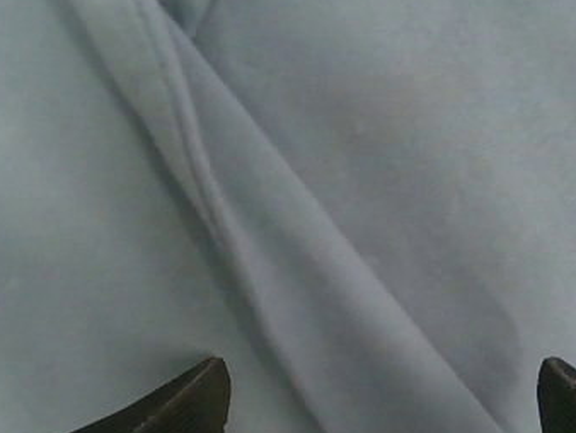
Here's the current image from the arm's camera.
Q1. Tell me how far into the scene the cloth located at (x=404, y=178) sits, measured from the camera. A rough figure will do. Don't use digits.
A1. one hundred fifty-one millimetres

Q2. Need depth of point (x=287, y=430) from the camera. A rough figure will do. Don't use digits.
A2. one hundred sixty millimetres

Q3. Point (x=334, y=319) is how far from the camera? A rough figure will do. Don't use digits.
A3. one hundred fifty-six millimetres

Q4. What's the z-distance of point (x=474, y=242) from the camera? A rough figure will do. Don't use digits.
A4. one hundred fifty-two millimetres

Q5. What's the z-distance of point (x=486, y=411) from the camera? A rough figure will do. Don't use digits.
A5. one hundred fifty-eight millimetres

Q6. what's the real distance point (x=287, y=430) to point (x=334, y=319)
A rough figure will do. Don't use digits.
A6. thirty millimetres

